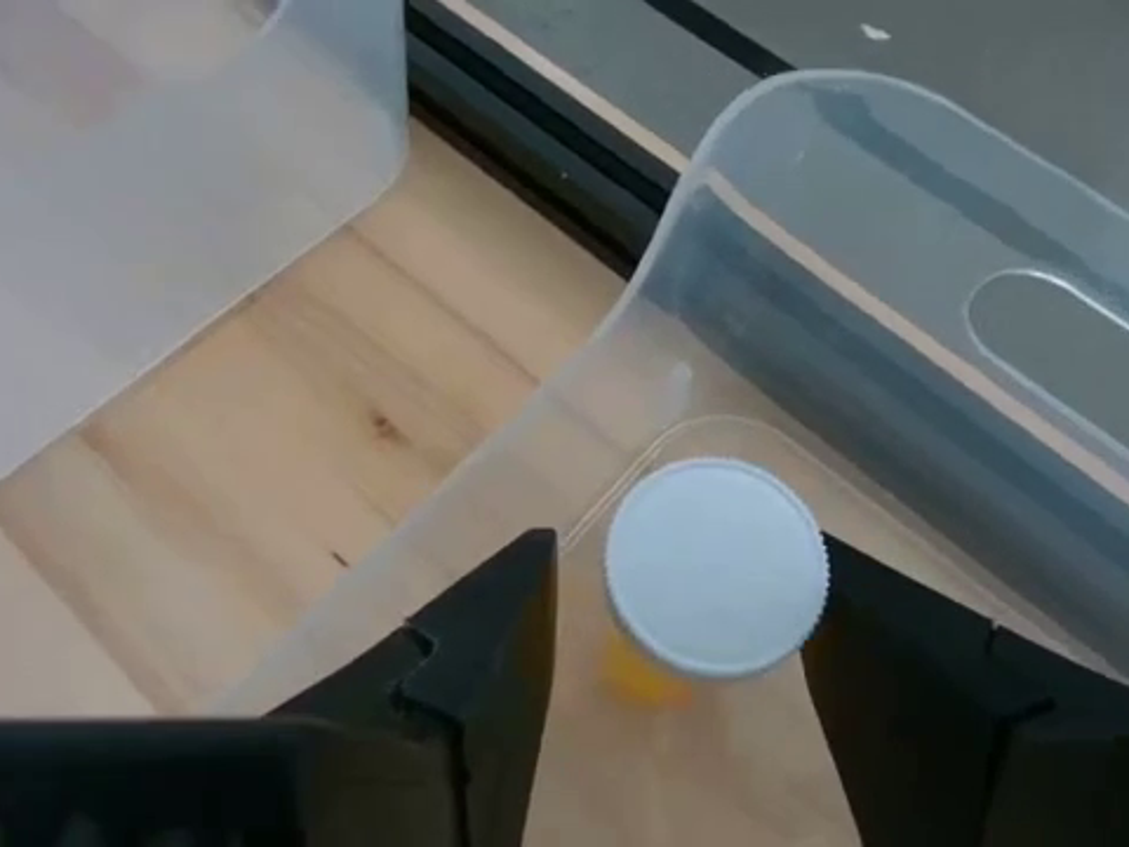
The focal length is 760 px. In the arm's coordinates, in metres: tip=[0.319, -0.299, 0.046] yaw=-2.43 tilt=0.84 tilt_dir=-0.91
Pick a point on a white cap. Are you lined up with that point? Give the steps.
White cap: pixel (718, 568)
Spot straight below the gripper: (688, 558)
Gap right in the image ≈ -0.002 m
Gap up in the image ≈ -0.010 m
Image right, in the arm's axes = (cos(yaw), sin(yaw)) = (cos(-2.43), sin(-2.43)) = (-0.757, -0.653)
Image up, in the arm's axes = (-sin(yaw), cos(yaw)) = (0.653, -0.757)
Move = gap right × image right + gap up × image up = -0.002 × (-0.757, -0.653) + (-0.010) × (0.653, -0.757) = (-0.005, 0.009) m
Goal = tip + move = (0.319, -0.299) + (-0.005, 0.009) = (0.314, -0.290) m
Distance to move = √((-0.005)² + 0.009²) = 0.010 m
Lined up (within 0.02 m)? 0.010 < 0.02, so yes
